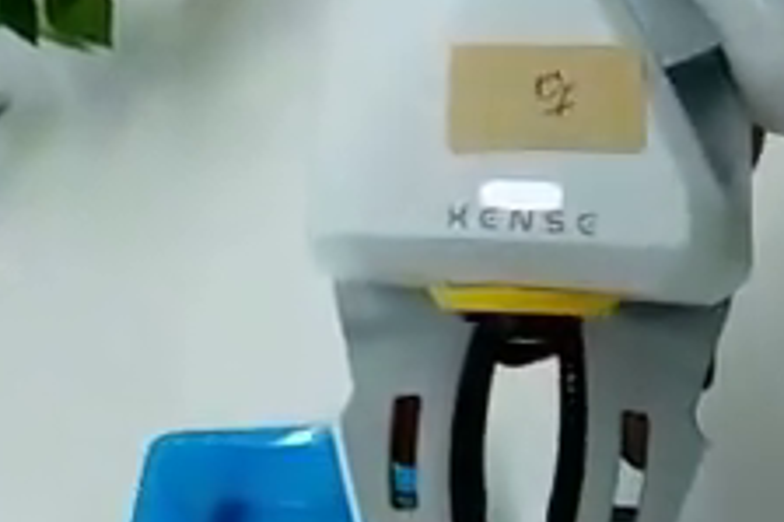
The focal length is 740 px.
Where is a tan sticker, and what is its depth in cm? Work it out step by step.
Location: (523, 96)
Edges: (449, 98), (645, 98)
Span in pixels = 645 - 449 = 196 px
Actual span ≈ 2.5 cm
Distance = focal length · actual span / span in pixels = 740 · 2.5 / 196 = 9.4 cm
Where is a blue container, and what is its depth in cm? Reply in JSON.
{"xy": [243, 513], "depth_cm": 30.8}
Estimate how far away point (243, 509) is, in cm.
30.8
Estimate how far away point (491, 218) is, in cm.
9.0
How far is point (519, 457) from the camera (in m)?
0.319
